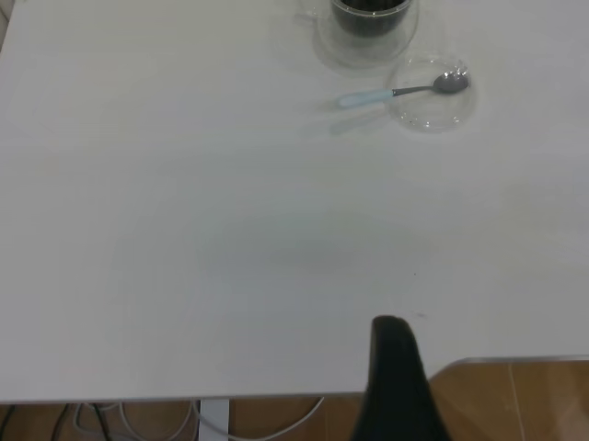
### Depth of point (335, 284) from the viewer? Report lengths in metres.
0.485 m

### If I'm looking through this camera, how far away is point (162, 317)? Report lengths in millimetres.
475 mm

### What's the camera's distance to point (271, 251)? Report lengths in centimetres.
50.0 cm

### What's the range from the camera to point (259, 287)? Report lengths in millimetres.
486 mm

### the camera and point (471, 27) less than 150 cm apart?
yes

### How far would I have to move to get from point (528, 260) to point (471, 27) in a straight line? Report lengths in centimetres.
26.8 cm

